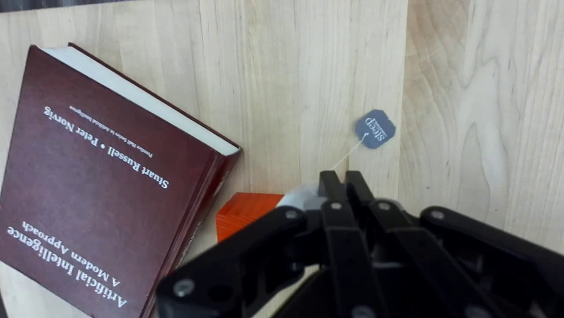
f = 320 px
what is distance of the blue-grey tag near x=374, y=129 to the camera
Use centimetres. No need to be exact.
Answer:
27cm
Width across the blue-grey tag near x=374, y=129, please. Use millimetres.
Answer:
29mm
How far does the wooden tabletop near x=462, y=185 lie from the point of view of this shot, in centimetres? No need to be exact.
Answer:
27cm
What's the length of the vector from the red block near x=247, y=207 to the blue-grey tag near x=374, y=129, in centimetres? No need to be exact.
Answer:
13cm
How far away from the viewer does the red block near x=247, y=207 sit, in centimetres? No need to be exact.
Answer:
28cm
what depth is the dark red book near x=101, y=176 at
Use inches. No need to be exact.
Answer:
12in
